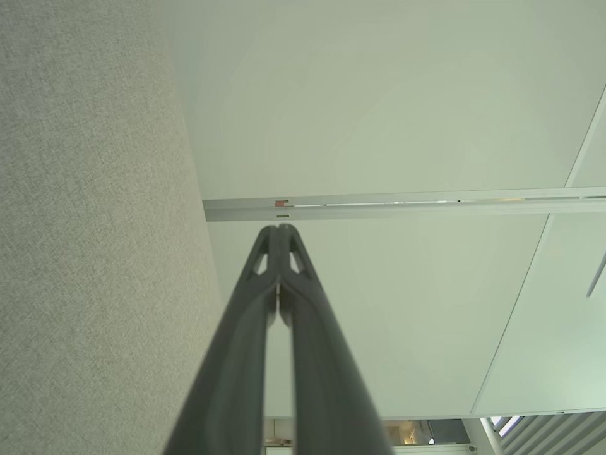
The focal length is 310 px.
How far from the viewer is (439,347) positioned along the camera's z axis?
1148mm

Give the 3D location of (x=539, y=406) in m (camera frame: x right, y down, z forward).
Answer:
(0.934, 0.710, 1.290)

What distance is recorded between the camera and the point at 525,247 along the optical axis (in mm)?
937

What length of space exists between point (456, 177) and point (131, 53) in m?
0.786

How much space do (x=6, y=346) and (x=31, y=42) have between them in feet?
0.563

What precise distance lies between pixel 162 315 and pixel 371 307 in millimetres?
843

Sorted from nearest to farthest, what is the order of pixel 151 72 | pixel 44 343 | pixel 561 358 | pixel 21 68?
1. pixel 21 68
2. pixel 44 343
3. pixel 151 72
4. pixel 561 358

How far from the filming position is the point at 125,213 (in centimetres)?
24.5

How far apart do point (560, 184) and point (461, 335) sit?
56.7cm

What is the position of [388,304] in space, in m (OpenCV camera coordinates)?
(0.276, 0.251, 1.043)

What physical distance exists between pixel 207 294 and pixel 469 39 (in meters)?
0.728

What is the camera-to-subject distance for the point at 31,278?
157 millimetres

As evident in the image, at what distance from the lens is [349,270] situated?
967 millimetres

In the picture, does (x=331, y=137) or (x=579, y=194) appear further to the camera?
(x=579, y=194)

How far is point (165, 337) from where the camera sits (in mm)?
317

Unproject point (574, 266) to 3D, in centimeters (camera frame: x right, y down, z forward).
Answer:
(80.4, 11.7, 97.7)

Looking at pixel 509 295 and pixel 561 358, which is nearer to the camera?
pixel 509 295

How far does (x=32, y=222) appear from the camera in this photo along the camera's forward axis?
0.156 m

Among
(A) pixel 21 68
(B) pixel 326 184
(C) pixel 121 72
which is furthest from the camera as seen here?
(B) pixel 326 184

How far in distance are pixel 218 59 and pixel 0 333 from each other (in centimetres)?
66.4

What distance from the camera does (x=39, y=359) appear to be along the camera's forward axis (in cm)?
16.3

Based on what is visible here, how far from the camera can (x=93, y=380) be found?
0.680 feet
